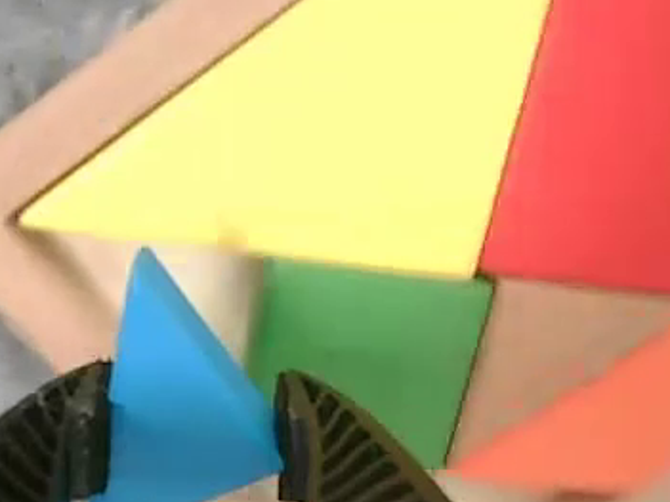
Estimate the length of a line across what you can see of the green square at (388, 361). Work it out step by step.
Actual size ~ 3.6 cm
Edges: (253, 337), (471, 376)
Size in pixels = sqrt((471 - 253)**2 + (376 - 337)**2) = 221 px
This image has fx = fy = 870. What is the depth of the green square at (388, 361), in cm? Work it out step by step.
Depth = focal length * actual size / size in pixels = 870 * 3.6 / 221 = 14.2 cm
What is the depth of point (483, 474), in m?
0.145
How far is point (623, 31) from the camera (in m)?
0.119
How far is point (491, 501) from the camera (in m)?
0.157
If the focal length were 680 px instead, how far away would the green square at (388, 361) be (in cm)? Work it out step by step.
Depth = focal length * actual size / size in pixels = 680 * 3.6 / 221 = 11.1 cm
